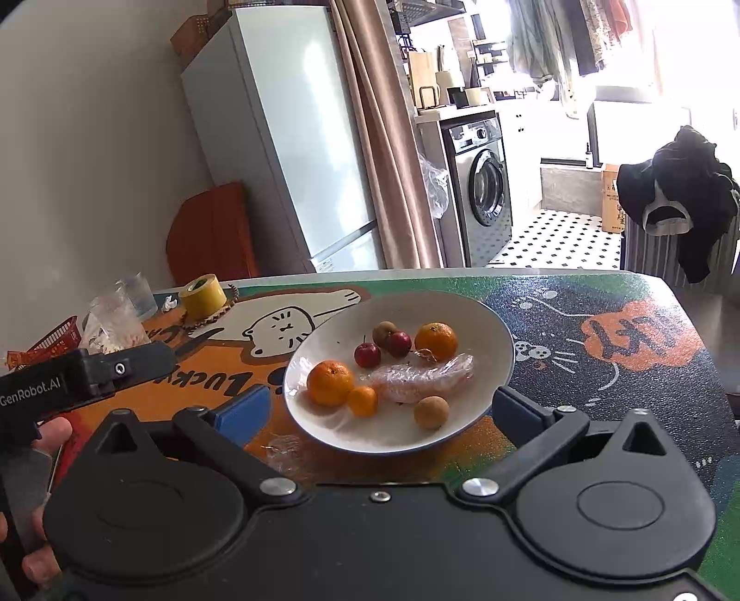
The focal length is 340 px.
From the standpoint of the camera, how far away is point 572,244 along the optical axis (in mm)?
1910

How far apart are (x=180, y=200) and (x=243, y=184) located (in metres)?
0.331

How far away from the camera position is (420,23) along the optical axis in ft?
5.672

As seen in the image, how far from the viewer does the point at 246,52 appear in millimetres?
734

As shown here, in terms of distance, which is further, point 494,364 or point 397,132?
point 397,132

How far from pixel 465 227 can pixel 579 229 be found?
1031 mm

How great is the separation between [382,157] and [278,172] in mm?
394

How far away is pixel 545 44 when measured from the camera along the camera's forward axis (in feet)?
4.249

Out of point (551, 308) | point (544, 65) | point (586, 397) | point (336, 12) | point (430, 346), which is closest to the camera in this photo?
point (586, 397)

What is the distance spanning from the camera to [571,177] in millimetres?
2158

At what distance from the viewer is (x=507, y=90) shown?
202.2 centimetres

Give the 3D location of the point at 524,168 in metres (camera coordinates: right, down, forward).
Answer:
(1.011, -0.948, 2.106)

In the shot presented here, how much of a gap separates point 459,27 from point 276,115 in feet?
7.281

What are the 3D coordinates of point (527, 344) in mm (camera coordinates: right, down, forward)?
(147, 39, 318)

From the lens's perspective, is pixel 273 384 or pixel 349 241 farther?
pixel 349 241

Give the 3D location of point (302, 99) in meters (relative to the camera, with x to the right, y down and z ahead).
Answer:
(-0.236, -0.637, 0.912)

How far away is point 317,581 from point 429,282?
0.441m

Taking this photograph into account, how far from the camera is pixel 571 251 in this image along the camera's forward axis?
1.839 m

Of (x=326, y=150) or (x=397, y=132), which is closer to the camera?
(x=326, y=150)

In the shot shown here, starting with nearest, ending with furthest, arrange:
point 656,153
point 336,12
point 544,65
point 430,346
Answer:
point 430,346, point 656,153, point 336,12, point 544,65

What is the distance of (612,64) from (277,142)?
1882mm

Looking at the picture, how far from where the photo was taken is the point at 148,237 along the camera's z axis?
3.635ft

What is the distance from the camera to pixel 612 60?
1197 mm
